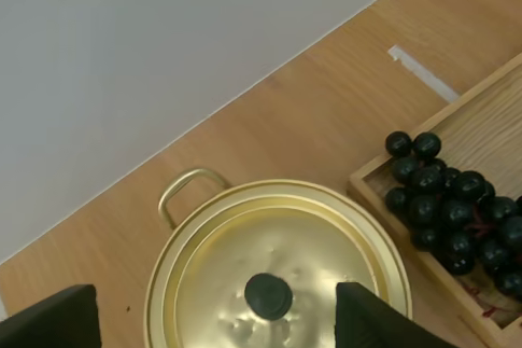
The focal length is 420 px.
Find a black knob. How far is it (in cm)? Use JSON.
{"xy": [268, 295], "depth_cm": 24.2}
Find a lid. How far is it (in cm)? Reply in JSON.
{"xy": [242, 301], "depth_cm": 26.7}
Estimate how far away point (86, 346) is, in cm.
10.6
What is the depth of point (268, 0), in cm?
35.5
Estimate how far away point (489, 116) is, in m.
0.355
